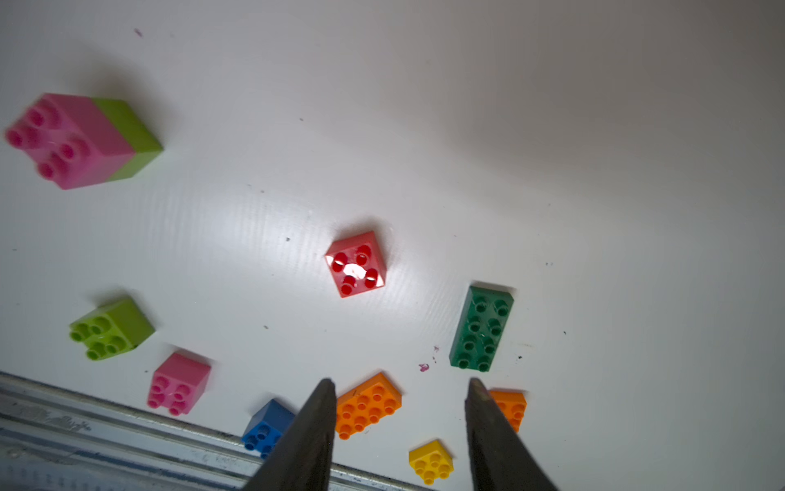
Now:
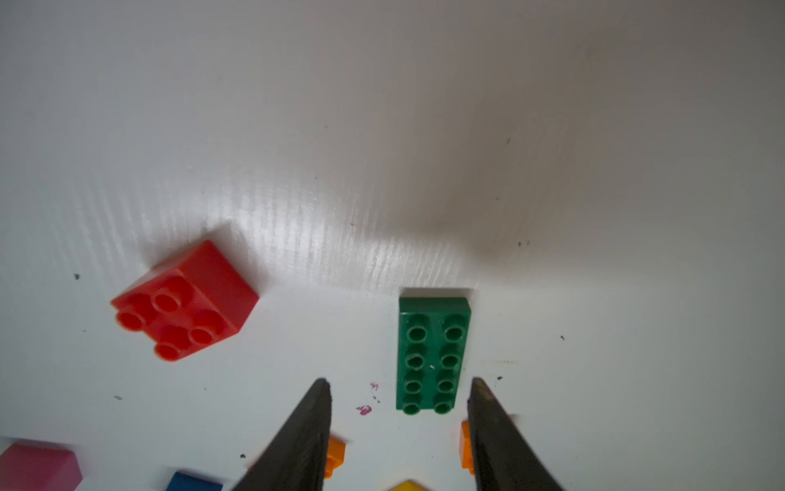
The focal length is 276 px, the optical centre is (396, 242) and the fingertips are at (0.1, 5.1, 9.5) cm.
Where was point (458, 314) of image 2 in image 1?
[505, 300]
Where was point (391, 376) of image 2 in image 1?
[450, 342]
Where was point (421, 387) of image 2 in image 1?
[474, 347]
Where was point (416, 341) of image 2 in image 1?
[478, 313]
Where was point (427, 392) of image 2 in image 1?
[475, 354]
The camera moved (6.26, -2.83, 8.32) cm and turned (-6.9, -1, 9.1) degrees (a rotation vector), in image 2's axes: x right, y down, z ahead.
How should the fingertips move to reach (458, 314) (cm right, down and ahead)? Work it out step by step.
In image 1: (505, 300)
Lens distortion: small
Without the rotation = (505, 300) rotated by (6.9, 1, -9.1) degrees = (514, 248)
Parallax in y = 248 - 314 = -66 px
Pixels from centre = 248 - 242 = 6 px
Depth = (focal length * move down - pixels from centre * move ahead) / parallax = (276 * (-2.83) - 6 * 8.32) / (-66) = (-781.08 - 49.92) / (-66) = -831 / (-66) = 12.6 cm
Right of the camera: about 2.9 cm
Down from the camera: about 3.1 cm
From the fingertips = (right, down, depth) - fingertips = (2.9, 3.1, 12.6) - (0.1, 5.1, 9.5) = (2.8, -2.0, 3.1) cm
If I closed now, would that point be between the fingertips? no
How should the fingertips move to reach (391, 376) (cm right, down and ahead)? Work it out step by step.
In image 1: (450, 342)
Lens distortion: small
Without the rotation = (450, 342) rotated by (6.9, 1, -9.1) degrees = (465, 297)
Parallax in y = 297 - 376 = -79 px
Pixels from centre = 297 - 242 = 55 px
Depth = (focal length * move down - pixels from centre * move ahead) / parallax = (276 * (-2.83) - 55 * 8.32) / (-79) = (-781.08 - 457.6) / (-79) = -1238.68 / (-79) = 15.7 cm
Right of the camera: about -0.3 cm
Down from the camera: about 7.1 cm
From the fingertips = (right, down, depth) - fingertips = (-0.3, 7.1, 15.7) - (0.1, 5.1, 9.5) = (-0.4, 2.0, 6.2) cm
If I closed now, would that point be between the fingertips? no
